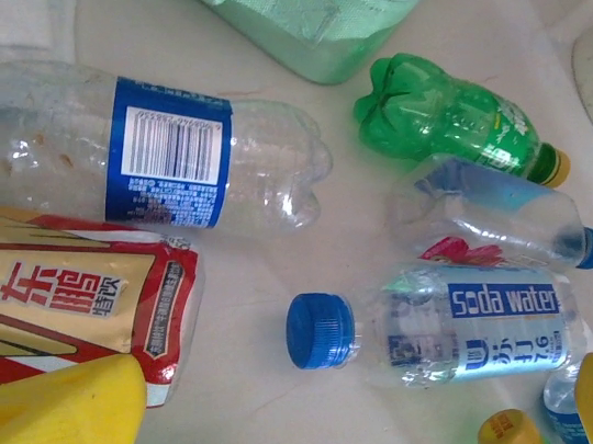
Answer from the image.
Input: Can you confirm the jaws are lined up with the red-and-yellow label @ column 88, row 305 to within 4 cm? Write 1 for yes and 0 for no.
Output: 0
Input: Does the extended centerline of the gripper come within 3 cm of the green bottle @ column 455, row 117? Write 1 for yes and 0 for no.
Output: 0
